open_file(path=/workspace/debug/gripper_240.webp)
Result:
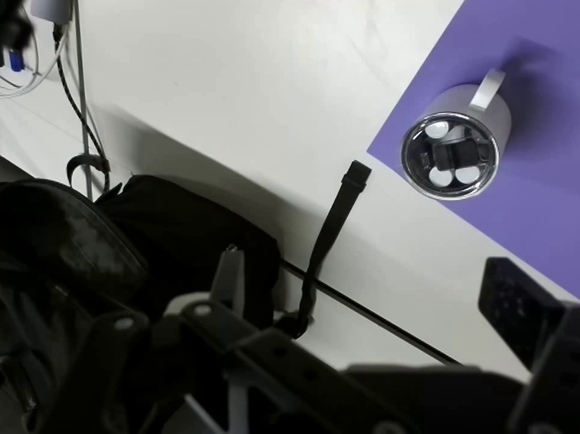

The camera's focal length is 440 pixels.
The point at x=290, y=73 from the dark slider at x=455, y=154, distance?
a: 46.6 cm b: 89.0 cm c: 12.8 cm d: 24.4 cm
d
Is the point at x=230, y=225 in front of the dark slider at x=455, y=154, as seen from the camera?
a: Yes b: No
b
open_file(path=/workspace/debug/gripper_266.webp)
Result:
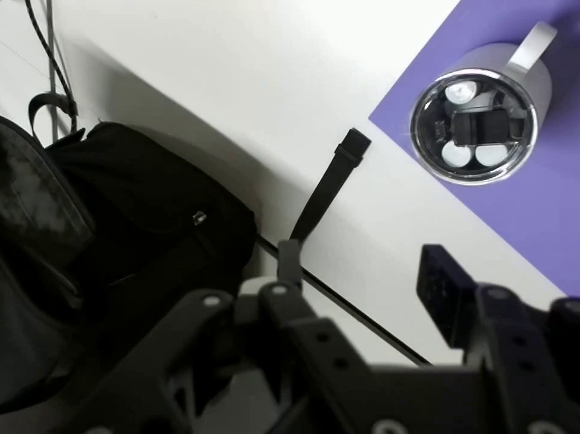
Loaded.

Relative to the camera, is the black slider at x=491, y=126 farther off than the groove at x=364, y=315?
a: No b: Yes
a
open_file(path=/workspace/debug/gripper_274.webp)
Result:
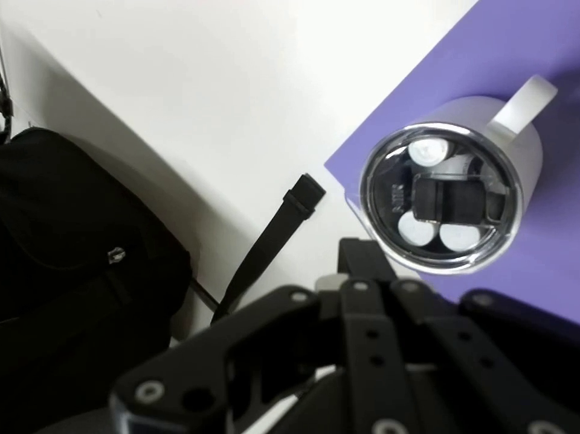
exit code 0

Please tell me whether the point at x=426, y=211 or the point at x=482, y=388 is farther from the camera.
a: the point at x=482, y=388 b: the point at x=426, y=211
b
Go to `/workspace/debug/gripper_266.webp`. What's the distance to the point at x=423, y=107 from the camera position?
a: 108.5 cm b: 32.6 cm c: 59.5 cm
b
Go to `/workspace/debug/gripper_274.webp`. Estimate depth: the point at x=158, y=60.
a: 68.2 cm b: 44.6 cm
b
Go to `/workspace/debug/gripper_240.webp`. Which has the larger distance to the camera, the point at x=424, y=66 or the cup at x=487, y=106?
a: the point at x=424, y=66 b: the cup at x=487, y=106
a
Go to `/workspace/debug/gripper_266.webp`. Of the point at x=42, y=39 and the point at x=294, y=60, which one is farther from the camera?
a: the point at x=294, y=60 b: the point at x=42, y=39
b
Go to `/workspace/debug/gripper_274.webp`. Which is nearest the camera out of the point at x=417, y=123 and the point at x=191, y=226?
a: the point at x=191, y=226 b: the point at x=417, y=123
b
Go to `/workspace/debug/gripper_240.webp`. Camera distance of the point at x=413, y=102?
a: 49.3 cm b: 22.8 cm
a
